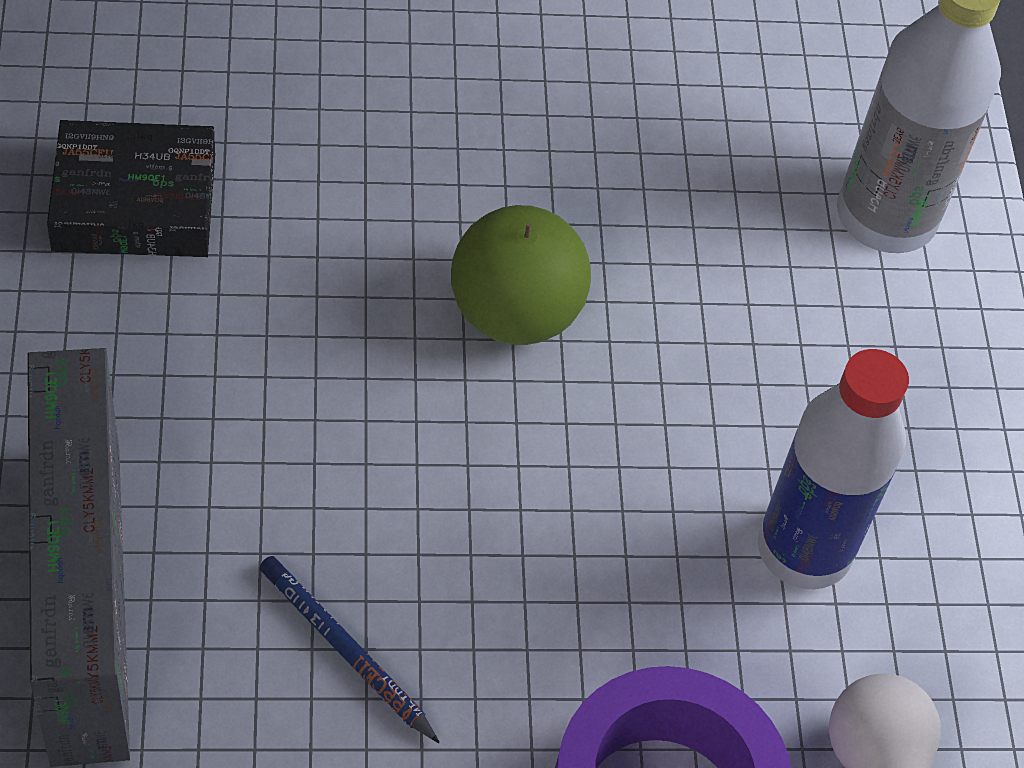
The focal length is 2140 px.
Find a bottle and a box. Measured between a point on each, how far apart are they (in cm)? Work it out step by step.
Bottle: at (836, 473), depth ≈ 101.7 cm
Box: at (76, 559), depth ≈ 97.7 cm
Offset across the image ≈ 35.6 cm
Depth offset = 101.7 - 97.7 = 4.0 cm
Straight-line distance = √(offset across the image² + depth offset²) = √(35.6² + 4.0²) = 35.8 cm
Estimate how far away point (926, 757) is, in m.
1.021
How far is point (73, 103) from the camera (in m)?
1.246
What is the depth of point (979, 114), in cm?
114.6
